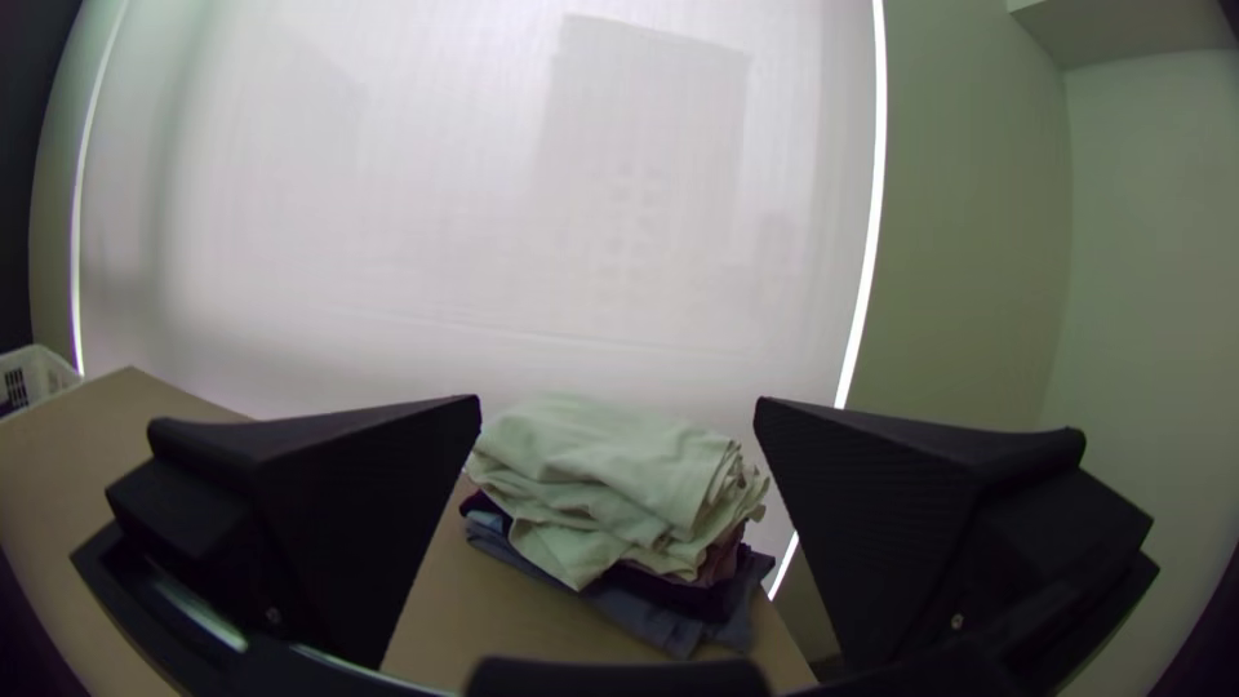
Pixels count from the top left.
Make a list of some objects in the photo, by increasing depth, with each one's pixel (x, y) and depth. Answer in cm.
1. folded dark blue cloth: [661, 626]; 32.7 cm
2. folded dark blue cloth: [714, 603]; 33.9 cm
3. folded beige cloth: [586, 485]; 40.8 cm
4. white roller blind: [292, 207]; 56.2 cm

